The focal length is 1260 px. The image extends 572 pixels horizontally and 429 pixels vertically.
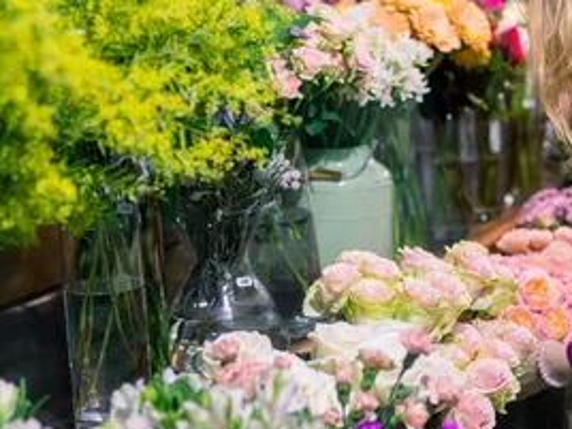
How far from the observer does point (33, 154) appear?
89 centimetres

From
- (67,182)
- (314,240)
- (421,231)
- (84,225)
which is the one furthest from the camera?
(421,231)

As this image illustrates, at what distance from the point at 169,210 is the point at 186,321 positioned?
13 cm

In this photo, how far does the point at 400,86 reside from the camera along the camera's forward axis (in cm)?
169

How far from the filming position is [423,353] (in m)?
1.15

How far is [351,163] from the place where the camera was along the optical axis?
66.6 inches

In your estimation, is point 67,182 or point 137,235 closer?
point 67,182

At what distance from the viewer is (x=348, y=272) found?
1.39 metres

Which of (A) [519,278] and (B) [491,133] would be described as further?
(B) [491,133]

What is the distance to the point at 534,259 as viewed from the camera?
6.01 ft

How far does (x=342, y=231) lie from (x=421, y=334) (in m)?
0.54

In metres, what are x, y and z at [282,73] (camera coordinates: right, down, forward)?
(0.00, -0.16, 1.42)

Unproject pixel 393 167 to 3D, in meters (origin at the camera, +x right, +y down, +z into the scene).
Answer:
(0.17, -0.07, 1.95)

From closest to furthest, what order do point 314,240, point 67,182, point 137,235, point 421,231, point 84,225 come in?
1. point 67,182
2. point 84,225
3. point 137,235
4. point 314,240
5. point 421,231

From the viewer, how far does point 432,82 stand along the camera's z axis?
2210 mm

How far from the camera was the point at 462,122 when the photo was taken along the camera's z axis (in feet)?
7.42

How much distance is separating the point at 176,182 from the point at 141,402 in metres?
0.38

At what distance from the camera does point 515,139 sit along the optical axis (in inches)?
95.7

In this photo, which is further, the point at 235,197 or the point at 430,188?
the point at 430,188

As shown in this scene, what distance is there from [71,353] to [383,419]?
0.42 m

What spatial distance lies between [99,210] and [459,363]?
42 centimetres

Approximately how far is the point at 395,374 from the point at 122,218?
364mm

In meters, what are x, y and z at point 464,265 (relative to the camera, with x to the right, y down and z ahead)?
(0.22, 0.06, 1.52)
